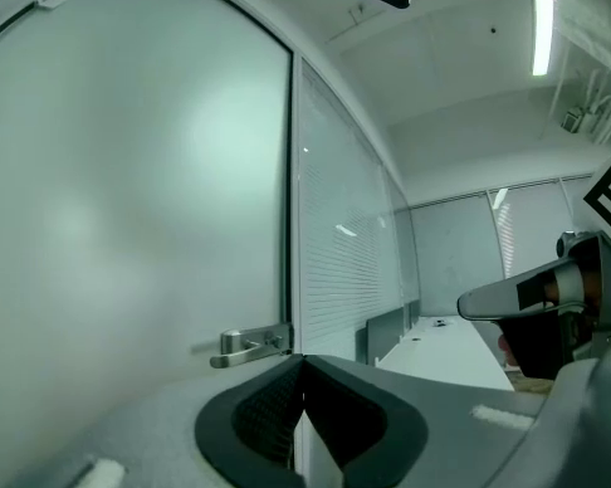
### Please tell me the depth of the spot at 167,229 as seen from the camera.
Depth: 28.5 centimeters.

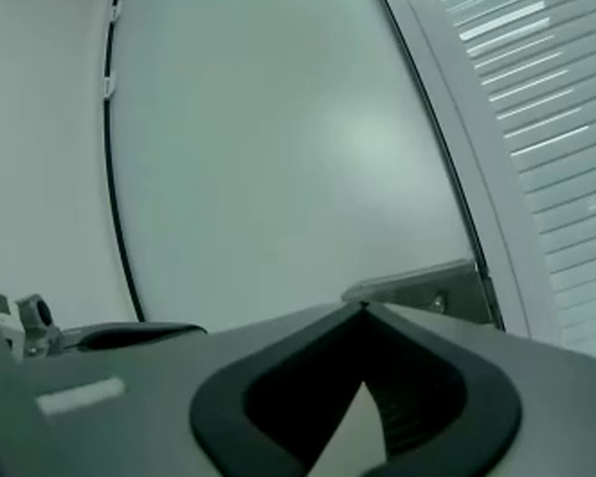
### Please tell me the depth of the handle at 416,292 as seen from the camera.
Depth: 27.2 centimeters.

